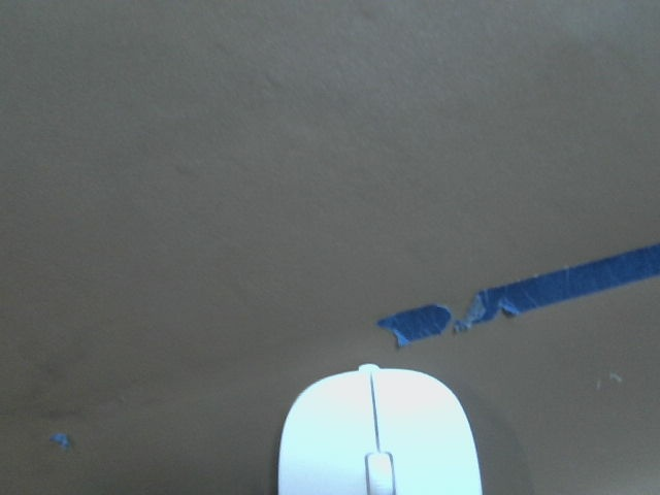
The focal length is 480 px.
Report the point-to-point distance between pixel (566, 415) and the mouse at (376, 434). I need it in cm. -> 6.5
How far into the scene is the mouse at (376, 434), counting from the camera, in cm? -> 13.4
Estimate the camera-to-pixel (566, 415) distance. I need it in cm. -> 15.3
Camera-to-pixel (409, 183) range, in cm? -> 14.1
